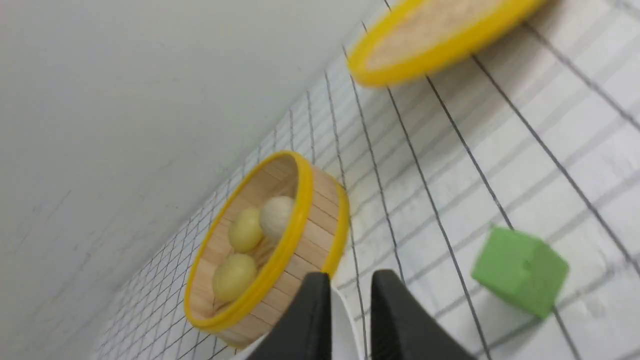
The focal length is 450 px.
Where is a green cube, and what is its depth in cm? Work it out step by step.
Pixel: (521, 269)
Edge pixels: (506, 301), (537, 238)
Apparent size = √((537 - 506)² + (301 - 238)²) = 70 px
Real size ≈ 4.1 cm
Distance from the camera = focal length × real size / apparent size = 450 × 4.1 / 70 = 26.4 cm
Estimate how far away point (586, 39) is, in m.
0.35
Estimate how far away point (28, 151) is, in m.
0.86
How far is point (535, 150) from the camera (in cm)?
33.6
